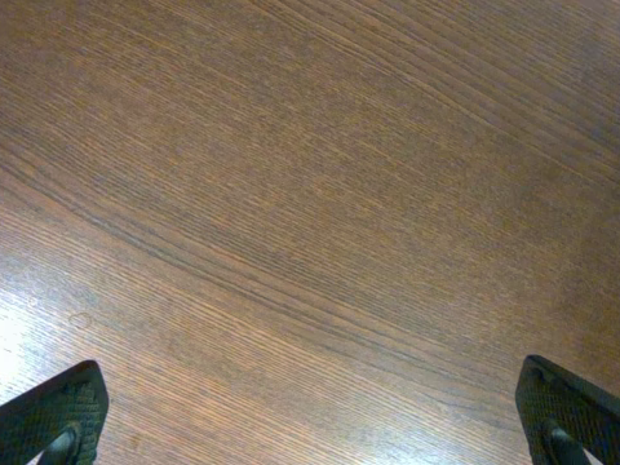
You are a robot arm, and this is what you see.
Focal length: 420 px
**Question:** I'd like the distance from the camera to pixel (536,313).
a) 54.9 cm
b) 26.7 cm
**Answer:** b

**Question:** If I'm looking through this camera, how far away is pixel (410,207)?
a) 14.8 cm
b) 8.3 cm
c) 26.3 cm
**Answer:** c

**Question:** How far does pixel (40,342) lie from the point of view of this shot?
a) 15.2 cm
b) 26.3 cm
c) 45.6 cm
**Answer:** b

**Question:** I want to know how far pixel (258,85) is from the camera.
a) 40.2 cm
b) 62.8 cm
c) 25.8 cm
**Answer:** c

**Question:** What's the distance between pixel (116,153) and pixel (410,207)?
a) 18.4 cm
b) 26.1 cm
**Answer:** a

